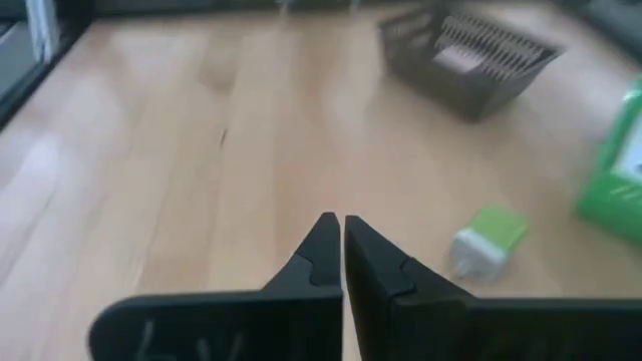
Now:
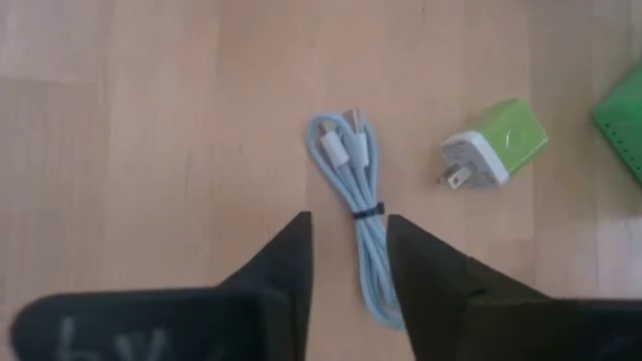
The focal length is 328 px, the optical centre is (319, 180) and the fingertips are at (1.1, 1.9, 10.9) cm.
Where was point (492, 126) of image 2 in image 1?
[476, 221]
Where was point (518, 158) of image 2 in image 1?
[507, 240]
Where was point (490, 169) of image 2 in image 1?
[485, 255]
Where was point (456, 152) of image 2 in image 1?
[458, 250]
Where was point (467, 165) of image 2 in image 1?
[467, 257]
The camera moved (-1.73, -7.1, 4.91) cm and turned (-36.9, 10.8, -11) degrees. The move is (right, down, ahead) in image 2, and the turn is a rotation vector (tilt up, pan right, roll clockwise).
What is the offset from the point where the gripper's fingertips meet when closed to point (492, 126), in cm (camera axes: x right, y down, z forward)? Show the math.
Match in image 1: (476, 221)
Lens distortion: small
Without the rotation = (476, 221) rotated by (36.9, -10.8, 11) degrees = (427, 25)
Disparity in y = 25 - 126 = -101 px
Pixels from centre = 25 - 180 = -155 px
Depth = (focal length * move down - pixels from centre * move ahead) / disparity = (328 * (-7.1) - (-155) * 4.91) / (-101) = (-2328.8 - (-761.05)) / (-101) = -1567.75 / (-101) = 15.5 cm
Right of the camera = (x - centre x) * depth / focal length = (492 - 319) * 15.5 / 328 = 8.2 cm
Down from the camera = (y - centre y) * depth / focal length = (126 - 180) * 15.5 / 328 = -2.6 cm
Offset = (right, down, depth) - fingertips = (8.2, -2.6, 15.5) - (1.1, 1.9, 10.9) = (7.1, -4.5, 4.6) cm
Is that point where the fingertips would close? no
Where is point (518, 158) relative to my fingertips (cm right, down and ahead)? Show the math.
Match in image 1: (507, 240)
Lens distortion: small
Without the rotation = (507, 240) rotated by (36.9, -10.8, 11) degrees = (446, 52)
Disparity in y = 52 - 158 = -106 px
Pixels from centre = 52 - 180 = -128 px
Depth = (focal length * move down - pixels from centre * move ahead) / disparity = (328 * (-7.1) - (-128) * 4.91) / (-106) = (-2328.8 - (-628.48)) / (-106) = -1700.32 / (-106) = 16.0 cm
Right of the camera = (x - centre x) * depth / focal length = (518 - 319) * 16.0 / 328 = 9.7 cm
Down from the camera = (y - centre y) * depth / focal length = (158 - 180) * 16.0 / 328 = -1.1 cm
Offset = (right, down, depth) - fingertips = (9.7, -1.1, 16.0) - (1.1, 1.9, 10.9) = (8.6, -3.0, 5.1) cm
Is that point where the fingertips would close? no
